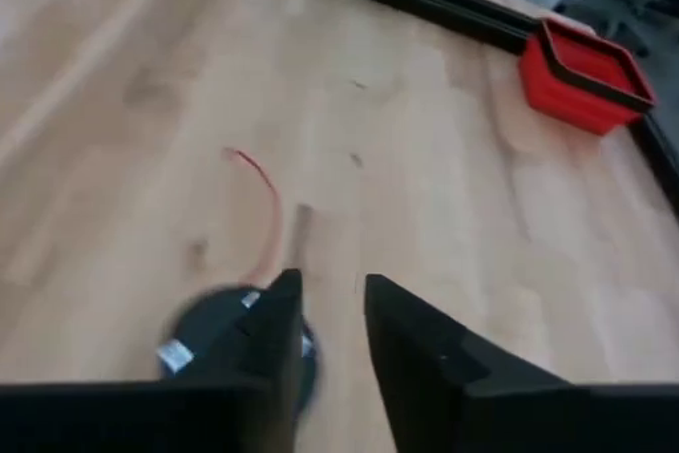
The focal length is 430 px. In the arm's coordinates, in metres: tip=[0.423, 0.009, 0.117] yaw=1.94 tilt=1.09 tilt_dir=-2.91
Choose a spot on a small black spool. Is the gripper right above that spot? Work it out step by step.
Small black spool: at (219, 307)
Spot straight below the gripper: (248, 421)
Offset right in the picture ≈ -0.021 m
Offset up in the picture ≈ 0.036 m
Picture right, in the arm's axes = (cos(yaw), sin(yaw)) = (cos(1.94), sin(1.94)) = (-0.361, 0.933)
Picture up, in the arm's axes = (-sin(yaw), cos(yaw)) = (-0.933, -0.361)
Move = offset right * picture right + offset up * picture up = -0.021 * (-0.361, 0.933) + 0.036 * (-0.933, -0.361) = (-0.026, -0.033) m
Goal = tip + move = (0.423, 0.009) + (-0.026, -0.033) = (0.397, -0.024) m
Length of the move = sqrt((-0.026)^2 + (-0.033)^2) = 0.042 m
Lined up (within 0.02 m)? 0.042 >= 0.02, so no
